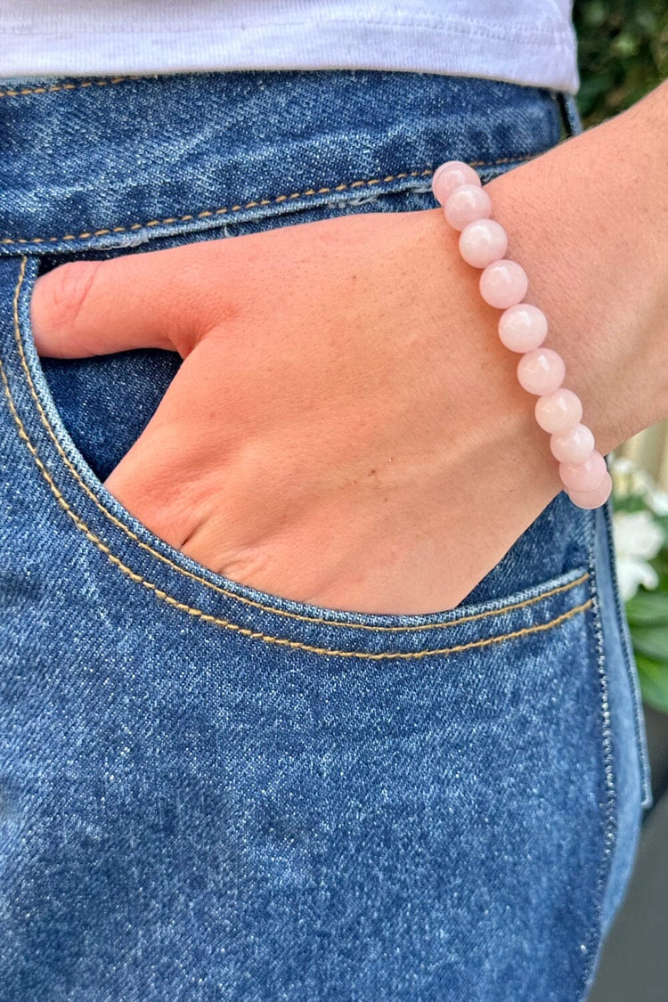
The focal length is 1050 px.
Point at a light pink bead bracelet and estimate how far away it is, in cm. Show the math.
Position in the image: (522, 331)
Edges: (450, 160), (597, 506)
Size in pixels = sqrt((597 - 450)^2 + (506 - 160)^2) = 376 px
Actual size: about 6.4 cm
Distance from the camera = focal length * actual size / size in pixels = 1050 * 6.4 / 376 = 17.9 cm
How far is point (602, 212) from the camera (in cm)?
17.9
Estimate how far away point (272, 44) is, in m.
0.182
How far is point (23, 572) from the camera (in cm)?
18.3
